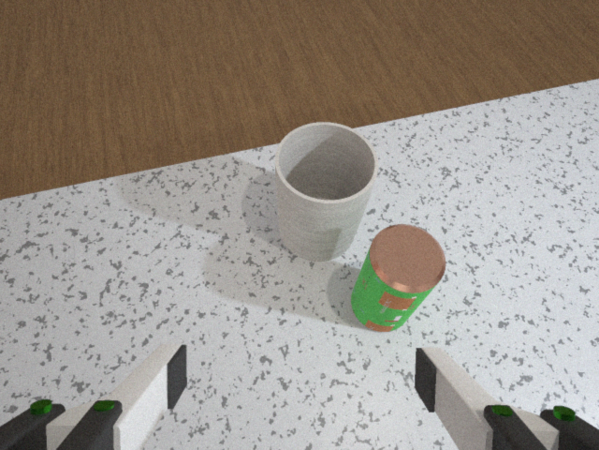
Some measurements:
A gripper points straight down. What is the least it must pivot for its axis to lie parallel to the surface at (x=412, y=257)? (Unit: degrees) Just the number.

90

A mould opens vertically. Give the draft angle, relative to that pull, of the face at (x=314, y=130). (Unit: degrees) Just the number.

1

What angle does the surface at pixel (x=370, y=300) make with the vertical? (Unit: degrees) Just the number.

0

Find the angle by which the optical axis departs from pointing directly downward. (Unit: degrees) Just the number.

31

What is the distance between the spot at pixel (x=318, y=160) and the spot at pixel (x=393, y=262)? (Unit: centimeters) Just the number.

16.7

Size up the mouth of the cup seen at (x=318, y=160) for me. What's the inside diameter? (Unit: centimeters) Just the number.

9.2

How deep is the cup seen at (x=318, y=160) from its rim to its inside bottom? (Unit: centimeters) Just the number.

12.5

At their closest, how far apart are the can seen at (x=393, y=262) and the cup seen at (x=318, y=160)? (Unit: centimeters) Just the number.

3.6

